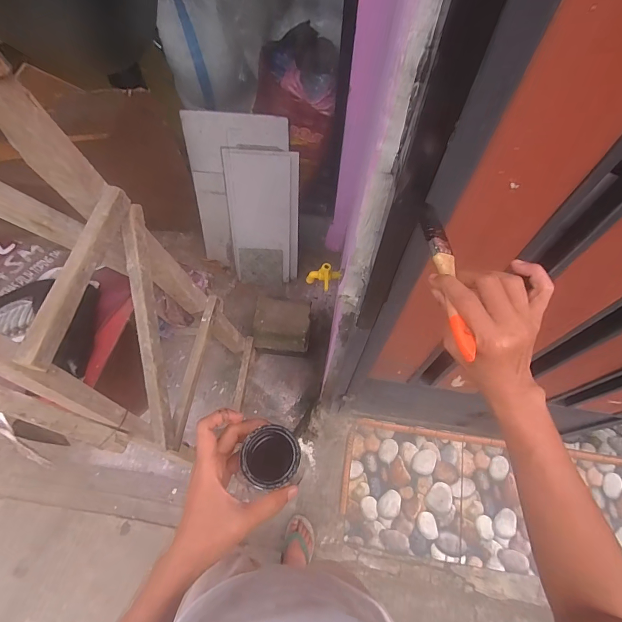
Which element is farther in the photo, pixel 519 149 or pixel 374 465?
pixel 374 465

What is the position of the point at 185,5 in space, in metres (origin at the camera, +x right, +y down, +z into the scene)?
(-0.556, -1.352, 1.578)

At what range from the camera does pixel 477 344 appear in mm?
299

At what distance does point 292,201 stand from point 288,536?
1269 mm

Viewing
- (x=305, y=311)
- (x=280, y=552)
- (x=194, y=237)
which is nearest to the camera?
(x=280, y=552)

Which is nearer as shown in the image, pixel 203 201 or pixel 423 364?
pixel 423 364

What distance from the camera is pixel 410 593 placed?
1.170m

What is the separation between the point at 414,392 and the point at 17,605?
4.896 ft

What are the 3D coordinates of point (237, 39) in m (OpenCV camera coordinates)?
(-0.322, -1.184, 1.551)

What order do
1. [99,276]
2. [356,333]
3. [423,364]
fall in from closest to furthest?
1. [356,333]
2. [423,364]
3. [99,276]

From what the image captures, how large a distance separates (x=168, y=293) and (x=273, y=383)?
27.67 inches

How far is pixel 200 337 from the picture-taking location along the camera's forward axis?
3.364ft

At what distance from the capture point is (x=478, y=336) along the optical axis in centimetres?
29.8

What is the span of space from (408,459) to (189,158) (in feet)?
4.732

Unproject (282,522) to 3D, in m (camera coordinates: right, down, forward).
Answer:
(-0.104, 0.759, 1.280)

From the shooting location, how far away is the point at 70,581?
3.919 feet

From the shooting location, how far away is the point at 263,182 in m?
1.444

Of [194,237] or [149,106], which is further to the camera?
[194,237]

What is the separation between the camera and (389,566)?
1.214 metres

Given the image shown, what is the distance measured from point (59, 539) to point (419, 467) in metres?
1.300

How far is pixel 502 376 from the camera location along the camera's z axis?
1.034 feet

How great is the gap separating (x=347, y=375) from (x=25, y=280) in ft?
3.165

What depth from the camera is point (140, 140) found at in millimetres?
1385
